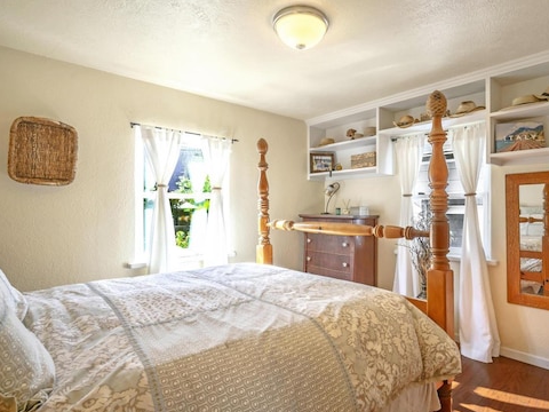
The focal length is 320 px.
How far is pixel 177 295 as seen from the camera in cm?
163

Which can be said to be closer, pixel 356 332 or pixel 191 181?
pixel 356 332

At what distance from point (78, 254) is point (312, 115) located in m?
2.85

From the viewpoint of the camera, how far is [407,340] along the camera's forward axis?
1.34m

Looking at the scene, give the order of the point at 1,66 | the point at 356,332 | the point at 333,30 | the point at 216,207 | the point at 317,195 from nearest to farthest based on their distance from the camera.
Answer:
the point at 356,332
the point at 333,30
the point at 1,66
the point at 216,207
the point at 317,195

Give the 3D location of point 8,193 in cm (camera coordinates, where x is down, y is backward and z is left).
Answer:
(-9, -252, 189)

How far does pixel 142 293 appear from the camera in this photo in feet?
5.56

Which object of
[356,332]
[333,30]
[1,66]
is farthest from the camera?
[1,66]

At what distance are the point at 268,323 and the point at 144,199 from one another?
234cm

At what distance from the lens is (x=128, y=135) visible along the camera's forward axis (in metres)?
3.00

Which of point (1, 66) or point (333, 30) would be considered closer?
point (333, 30)

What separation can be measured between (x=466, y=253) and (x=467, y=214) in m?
0.35

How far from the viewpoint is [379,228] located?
178cm

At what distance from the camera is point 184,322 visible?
1265mm

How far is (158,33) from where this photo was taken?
221 centimetres

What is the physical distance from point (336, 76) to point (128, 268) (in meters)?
2.51

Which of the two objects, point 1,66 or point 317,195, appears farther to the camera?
point 317,195

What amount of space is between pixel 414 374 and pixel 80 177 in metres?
2.78

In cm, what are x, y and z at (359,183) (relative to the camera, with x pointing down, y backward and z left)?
(-28, -385, -107)

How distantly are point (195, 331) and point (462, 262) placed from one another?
2546mm

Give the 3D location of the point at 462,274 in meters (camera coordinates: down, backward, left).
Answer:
(0.62, -2.73, -1.72)

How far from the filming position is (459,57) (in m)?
2.32

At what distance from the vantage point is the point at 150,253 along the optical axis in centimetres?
302
